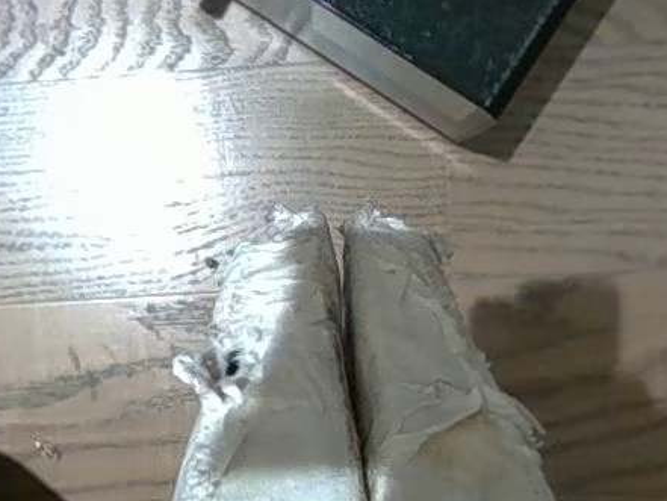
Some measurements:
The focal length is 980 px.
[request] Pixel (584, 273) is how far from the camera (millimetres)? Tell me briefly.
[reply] About 592 mm.
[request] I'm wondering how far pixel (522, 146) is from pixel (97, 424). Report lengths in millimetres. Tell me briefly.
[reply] That's roughly 304 mm.
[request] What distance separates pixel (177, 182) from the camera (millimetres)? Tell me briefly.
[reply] Roughly 585 mm.
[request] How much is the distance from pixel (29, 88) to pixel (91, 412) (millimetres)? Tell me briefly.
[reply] Close to 199 mm.
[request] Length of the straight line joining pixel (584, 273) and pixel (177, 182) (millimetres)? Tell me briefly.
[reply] ~246 mm
